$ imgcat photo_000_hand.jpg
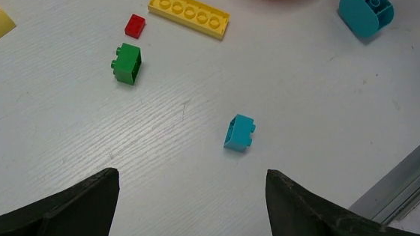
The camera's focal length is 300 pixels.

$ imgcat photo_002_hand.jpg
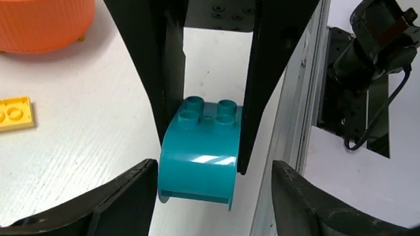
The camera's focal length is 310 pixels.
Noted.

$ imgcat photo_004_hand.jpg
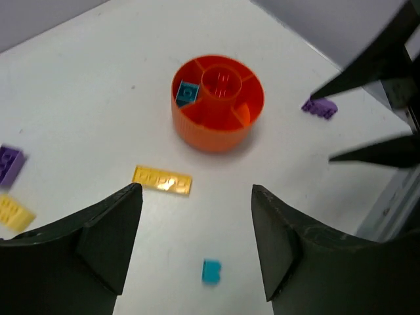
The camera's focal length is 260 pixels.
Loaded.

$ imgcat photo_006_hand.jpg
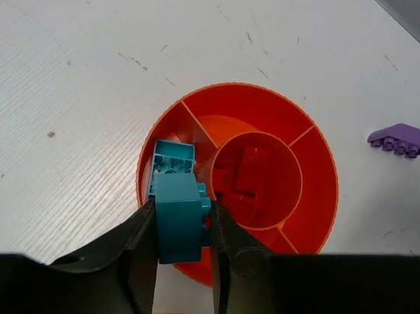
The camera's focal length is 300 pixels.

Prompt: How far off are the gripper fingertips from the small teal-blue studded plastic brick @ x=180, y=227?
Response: roughly 2.0 cm

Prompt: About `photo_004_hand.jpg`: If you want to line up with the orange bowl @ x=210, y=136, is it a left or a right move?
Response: My answer: right.

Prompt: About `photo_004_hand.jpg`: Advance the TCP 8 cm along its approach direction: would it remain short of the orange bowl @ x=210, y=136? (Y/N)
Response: Y

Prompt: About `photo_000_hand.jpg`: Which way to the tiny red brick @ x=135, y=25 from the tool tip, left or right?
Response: Confirmed: left.

